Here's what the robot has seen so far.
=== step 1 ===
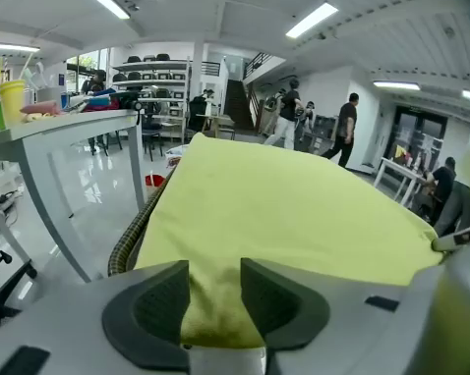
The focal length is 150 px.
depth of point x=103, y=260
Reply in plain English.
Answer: The distance between the lens and point x=103, y=260 is 0.63 meters.
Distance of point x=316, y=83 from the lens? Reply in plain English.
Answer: The camera is separated from point x=316, y=83 by 3.83 meters.
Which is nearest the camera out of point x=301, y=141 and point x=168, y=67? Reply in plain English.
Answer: In the comparison between point x=301, y=141 and point x=168, y=67, the closer to the camera is point x=168, y=67.
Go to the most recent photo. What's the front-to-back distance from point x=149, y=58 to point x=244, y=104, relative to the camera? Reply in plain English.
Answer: With point x=149, y=58 set to zero depth, point x=244, y=104 sits at 3.78 meters.
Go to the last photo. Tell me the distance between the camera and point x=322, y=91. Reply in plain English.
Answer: Measured from the camera, point x=322, y=91 is 3.67 meters away.
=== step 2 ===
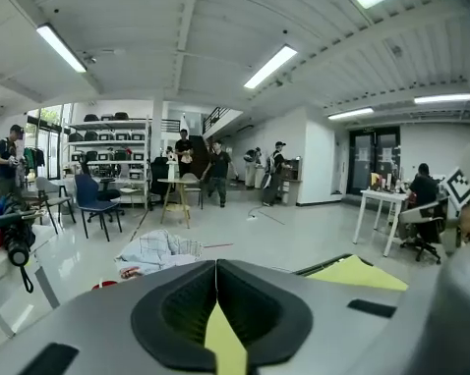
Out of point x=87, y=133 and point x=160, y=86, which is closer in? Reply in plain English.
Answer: In this photo, of point x=87, y=133 and point x=160, y=86, the one closer to the camera is point x=87, y=133.
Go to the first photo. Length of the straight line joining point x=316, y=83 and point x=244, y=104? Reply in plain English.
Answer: Taking depth into account, point x=316, y=83 and point x=244, y=104 are 3.16 meters apart.
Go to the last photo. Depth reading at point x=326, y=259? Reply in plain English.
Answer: By my estimate, point x=326, y=259 is 1.46 meters from the camera.
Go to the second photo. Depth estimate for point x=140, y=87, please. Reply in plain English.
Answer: The z-distance from the camera to point x=140, y=87 is 2.65 meters.
